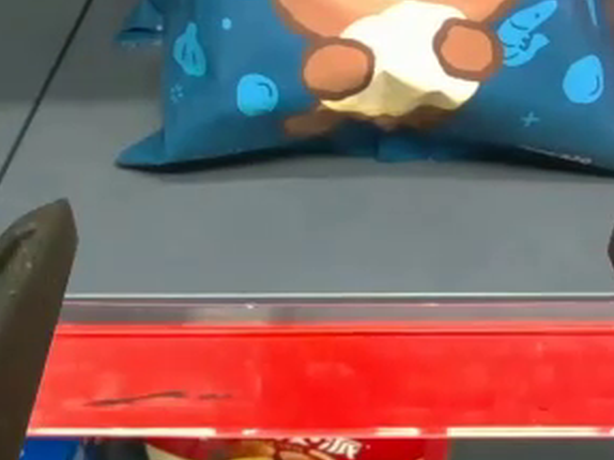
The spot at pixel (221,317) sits 228 millimetres from the camera.
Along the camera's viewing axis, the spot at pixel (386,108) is 243 millimetres out.
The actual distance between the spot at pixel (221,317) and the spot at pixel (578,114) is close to 144 millimetres.
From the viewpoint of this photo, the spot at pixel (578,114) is 250 millimetres away.
